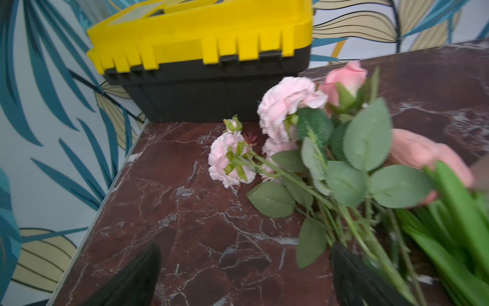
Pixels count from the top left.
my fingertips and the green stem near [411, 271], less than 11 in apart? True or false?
True
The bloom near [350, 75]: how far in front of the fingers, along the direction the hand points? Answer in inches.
6.6 in
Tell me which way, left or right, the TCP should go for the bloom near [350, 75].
Right
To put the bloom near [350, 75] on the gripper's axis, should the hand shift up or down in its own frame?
Up
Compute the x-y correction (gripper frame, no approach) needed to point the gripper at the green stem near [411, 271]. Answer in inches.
6.0 in to the right and 2.8 in down
